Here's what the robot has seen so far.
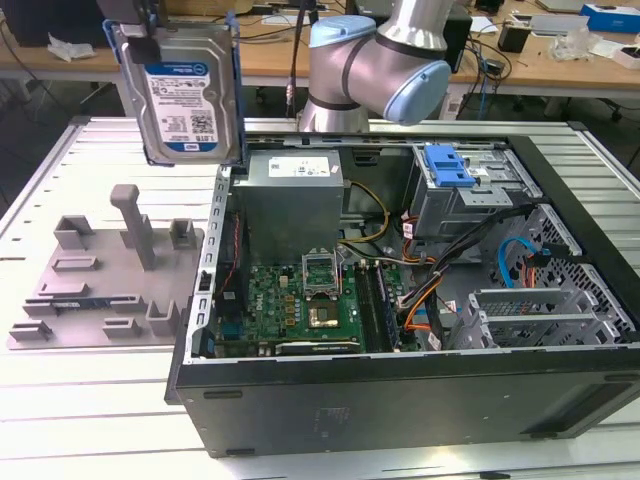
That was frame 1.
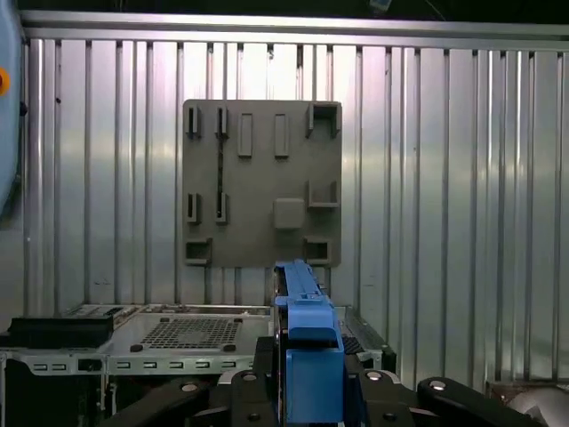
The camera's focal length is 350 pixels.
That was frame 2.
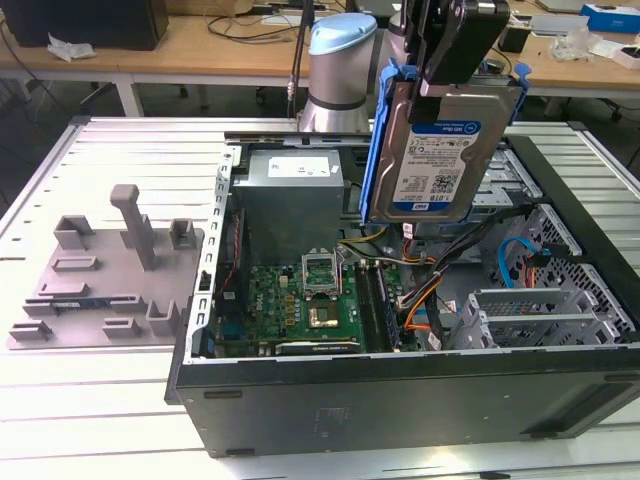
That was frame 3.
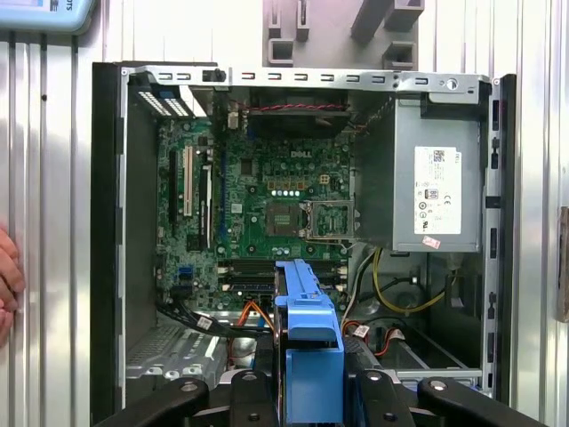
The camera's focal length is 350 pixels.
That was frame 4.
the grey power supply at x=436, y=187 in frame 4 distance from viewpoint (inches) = 12.4
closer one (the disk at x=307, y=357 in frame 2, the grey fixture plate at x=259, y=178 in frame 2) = disk
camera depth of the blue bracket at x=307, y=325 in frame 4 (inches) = 5.0
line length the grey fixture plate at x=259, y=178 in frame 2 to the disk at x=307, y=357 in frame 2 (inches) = 16.3
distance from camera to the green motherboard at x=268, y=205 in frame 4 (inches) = 17.7
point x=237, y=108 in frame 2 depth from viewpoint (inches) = 20.6
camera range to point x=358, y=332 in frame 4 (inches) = 15.2
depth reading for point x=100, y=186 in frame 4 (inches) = 11.4
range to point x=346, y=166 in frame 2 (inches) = 20.9
